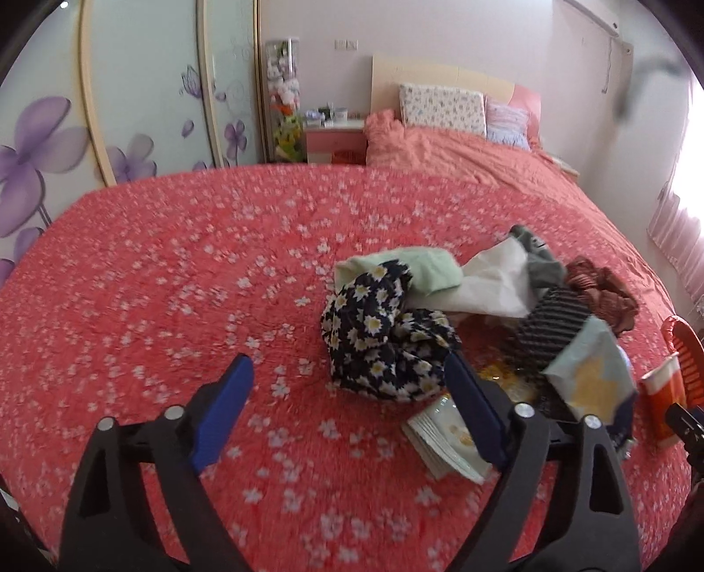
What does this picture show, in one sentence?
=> Dark gripper jaws are over a red floral cover with a pile of crumpled cloths and flat packets on it, with pillows and a headboard in the background.
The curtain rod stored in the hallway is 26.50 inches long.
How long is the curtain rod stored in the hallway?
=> The curtain rod is 26.50 inches long.
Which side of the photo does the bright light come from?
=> The bright light comes from the right side.
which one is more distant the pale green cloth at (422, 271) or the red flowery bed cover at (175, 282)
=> the red flowery bed cover
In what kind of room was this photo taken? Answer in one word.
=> Bedroom
